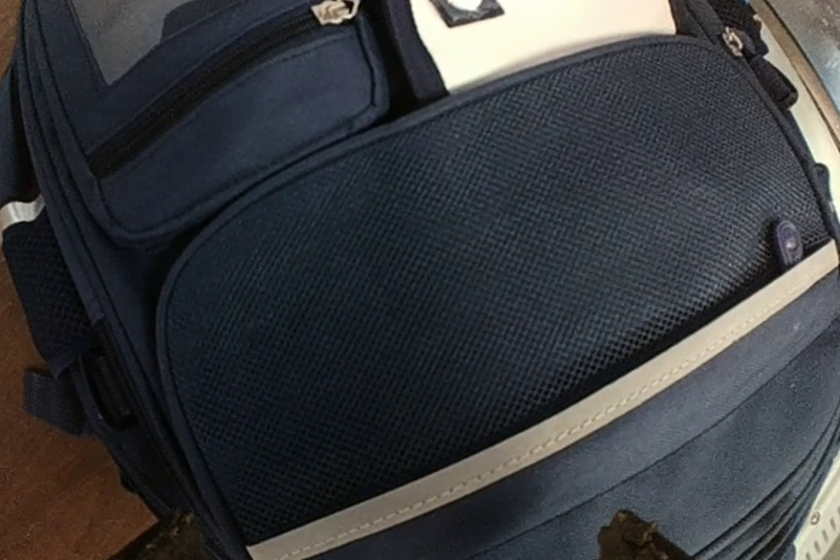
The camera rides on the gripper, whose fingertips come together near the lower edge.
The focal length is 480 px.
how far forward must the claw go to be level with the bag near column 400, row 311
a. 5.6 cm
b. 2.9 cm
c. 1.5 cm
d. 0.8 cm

a

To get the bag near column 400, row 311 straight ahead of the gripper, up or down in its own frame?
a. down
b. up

b

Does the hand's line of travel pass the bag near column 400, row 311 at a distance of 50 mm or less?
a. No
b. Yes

b

